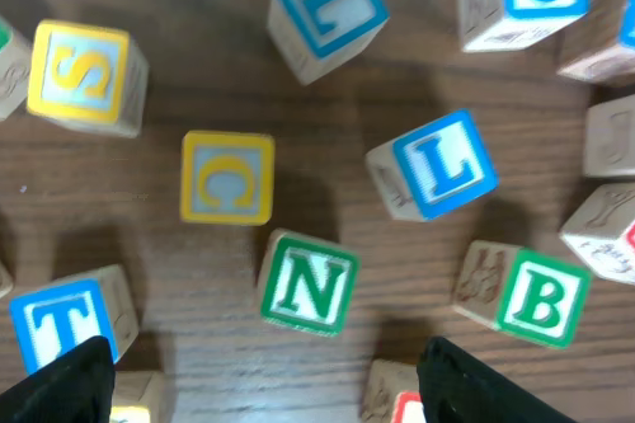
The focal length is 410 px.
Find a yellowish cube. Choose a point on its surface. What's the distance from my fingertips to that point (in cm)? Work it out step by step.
Where the fingertips would meet: pixel (259, 361), depth ≈ 9.5 cm
Yellowish cube: pixel (89, 62), depth ≈ 13.4 cm
Ahead = object depth - fingertip depth = 13.4 - 9.5 = 3.9 cm
Right of the fingertips ≈ -5.6 cm
Down from the fingertips ≈ -8.3 cm
Total distance = sqrt(ahead^2 + right^2 + down^2) = sqrt(3.9^2 + (-5.6)^2 + (-8.3)^2) = 10.7 cm
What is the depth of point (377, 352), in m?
0.173
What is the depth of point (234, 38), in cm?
16.6
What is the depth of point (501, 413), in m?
0.065
